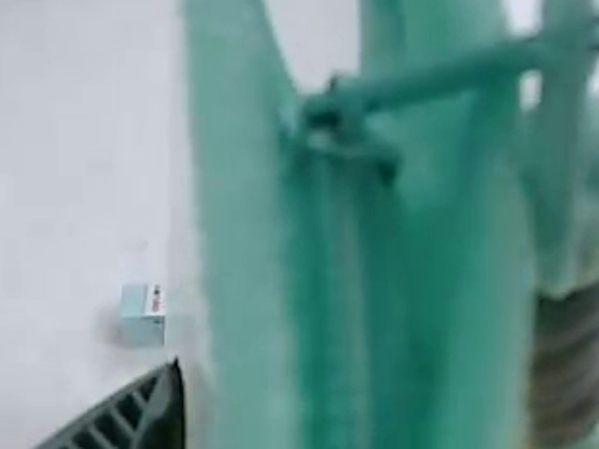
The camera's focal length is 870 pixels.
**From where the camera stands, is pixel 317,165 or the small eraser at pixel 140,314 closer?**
pixel 317,165

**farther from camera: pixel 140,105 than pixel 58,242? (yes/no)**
Yes

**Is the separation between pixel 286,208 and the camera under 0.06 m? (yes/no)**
No

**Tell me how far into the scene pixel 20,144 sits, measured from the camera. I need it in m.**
0.367

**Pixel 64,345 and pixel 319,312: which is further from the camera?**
pixel 64,345

